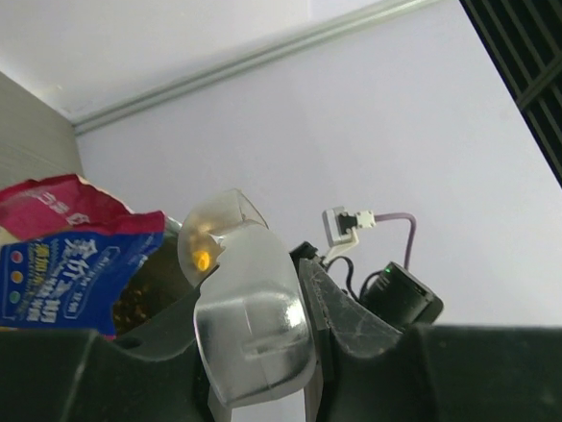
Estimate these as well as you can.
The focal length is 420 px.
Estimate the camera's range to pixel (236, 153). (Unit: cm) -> 92.8
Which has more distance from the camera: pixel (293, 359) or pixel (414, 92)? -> pixel (414, 92)
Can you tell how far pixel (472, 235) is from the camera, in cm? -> 84.2
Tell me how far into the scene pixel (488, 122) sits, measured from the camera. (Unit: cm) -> 89.1
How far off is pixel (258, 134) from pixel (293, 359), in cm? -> 87.2
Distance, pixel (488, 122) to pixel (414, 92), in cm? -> 16.8
